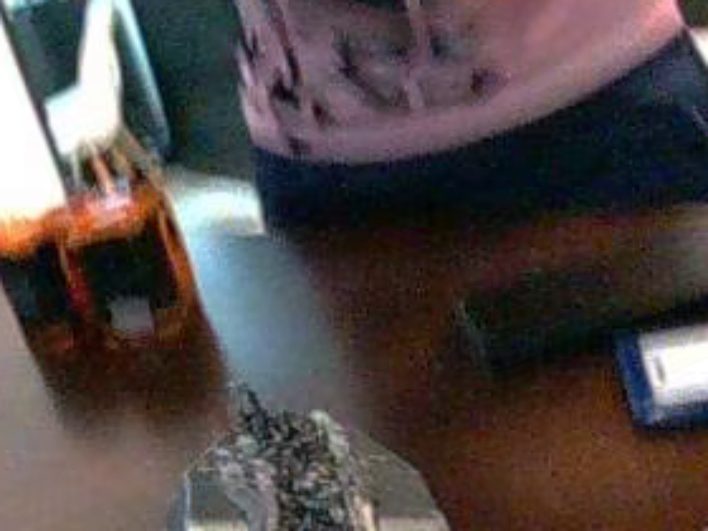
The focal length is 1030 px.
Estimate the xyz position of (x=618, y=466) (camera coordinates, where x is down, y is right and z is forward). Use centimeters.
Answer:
(7.4, 9.5, 38.0)

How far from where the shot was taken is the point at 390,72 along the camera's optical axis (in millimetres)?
690

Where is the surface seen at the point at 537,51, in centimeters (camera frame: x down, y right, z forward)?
(-13.6, 11.3, 67.4)

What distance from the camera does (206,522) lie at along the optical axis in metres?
0.083

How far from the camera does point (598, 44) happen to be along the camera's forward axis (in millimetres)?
681

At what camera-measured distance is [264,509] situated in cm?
8.6

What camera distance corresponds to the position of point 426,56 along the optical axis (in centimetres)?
67.5

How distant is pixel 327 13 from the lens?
68.1 cm

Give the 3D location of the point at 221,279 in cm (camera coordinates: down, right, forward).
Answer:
(1.1, -10.1, 73.5)

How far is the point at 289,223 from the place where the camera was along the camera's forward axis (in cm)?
81.9

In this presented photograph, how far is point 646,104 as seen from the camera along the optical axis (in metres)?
0.699

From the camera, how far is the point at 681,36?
2.373 ft
